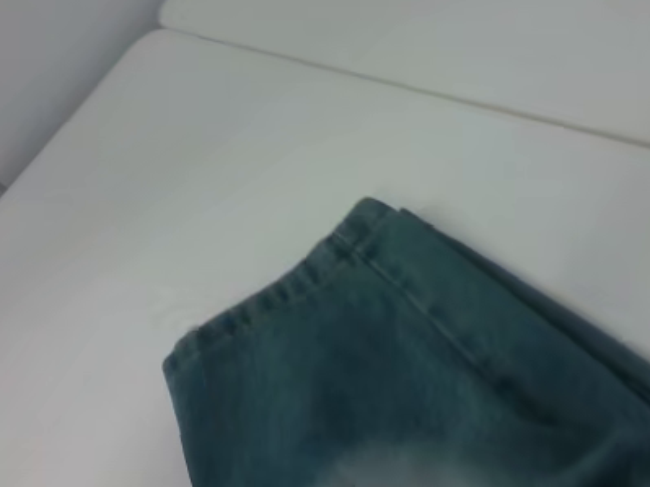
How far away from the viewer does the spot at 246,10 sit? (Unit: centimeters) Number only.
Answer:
78.4
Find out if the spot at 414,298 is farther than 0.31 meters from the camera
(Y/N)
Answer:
Y
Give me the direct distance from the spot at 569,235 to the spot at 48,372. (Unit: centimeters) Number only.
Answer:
35.6
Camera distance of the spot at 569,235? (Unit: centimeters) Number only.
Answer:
50.1
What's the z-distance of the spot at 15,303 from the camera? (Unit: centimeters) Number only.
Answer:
72.1
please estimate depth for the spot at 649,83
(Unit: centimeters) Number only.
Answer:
52.8
